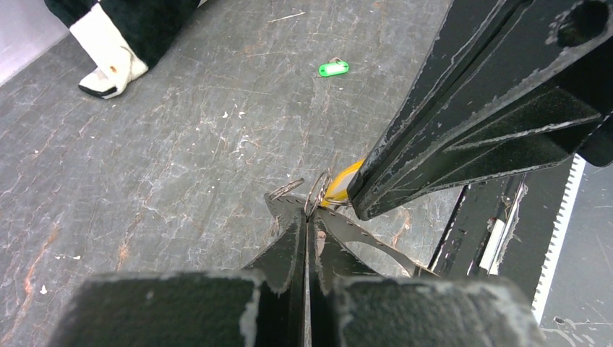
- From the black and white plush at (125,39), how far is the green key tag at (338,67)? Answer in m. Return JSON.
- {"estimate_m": 0.323}
